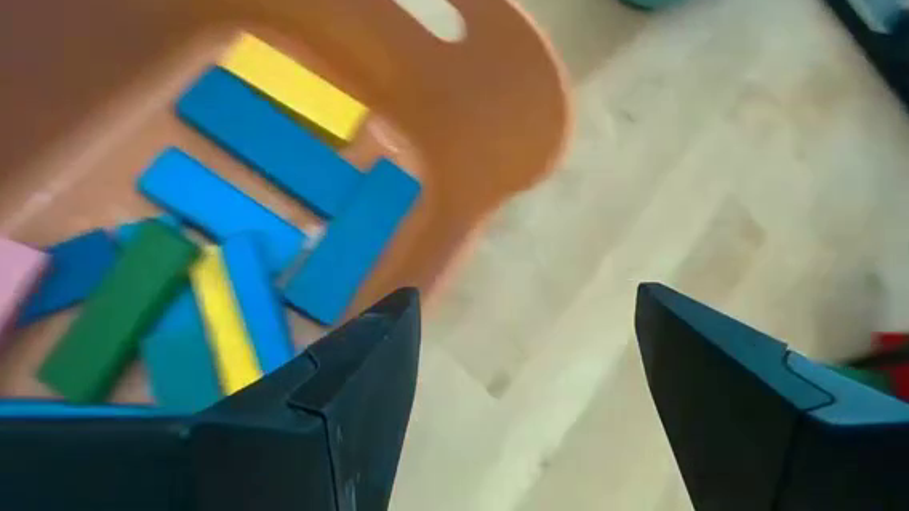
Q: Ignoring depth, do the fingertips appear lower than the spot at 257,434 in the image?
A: No.
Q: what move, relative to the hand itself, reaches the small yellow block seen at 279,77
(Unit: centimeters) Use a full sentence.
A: Travel 11.3 centimetres to the left, 3.7 centimetres up and 17.8 centimetres forward.
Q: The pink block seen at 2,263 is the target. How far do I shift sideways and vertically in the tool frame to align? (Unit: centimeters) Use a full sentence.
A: Move the gripper 18.7 centimetres to the left and 2.2 centimetres down.
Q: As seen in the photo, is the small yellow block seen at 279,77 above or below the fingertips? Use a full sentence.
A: In the photo, the small yellow block seen at 279,77 is above the fingertips.
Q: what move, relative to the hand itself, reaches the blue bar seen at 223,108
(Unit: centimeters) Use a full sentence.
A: Travel 13.4 centimetres to the left, 2.5 centimetres up and 15.8 centimetres forward.
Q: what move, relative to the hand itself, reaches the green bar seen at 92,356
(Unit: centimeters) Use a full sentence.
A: Travel 15.9 centimetres to the left, 5.9 centimetres down and 7.2 centimetres forward.
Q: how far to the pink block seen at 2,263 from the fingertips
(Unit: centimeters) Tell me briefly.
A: approx 20.4 centimetres
